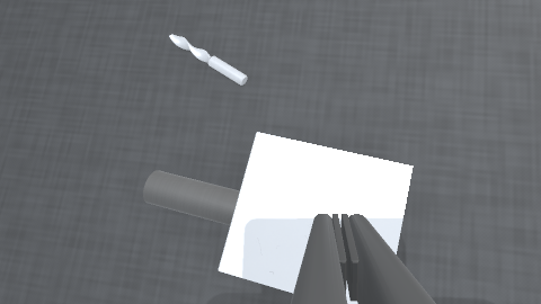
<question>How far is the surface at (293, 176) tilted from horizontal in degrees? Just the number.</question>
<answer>0</answer>
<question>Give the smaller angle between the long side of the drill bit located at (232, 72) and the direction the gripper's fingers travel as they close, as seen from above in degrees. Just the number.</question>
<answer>33</answer>
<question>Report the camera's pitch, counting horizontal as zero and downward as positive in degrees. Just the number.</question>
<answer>74</answer>
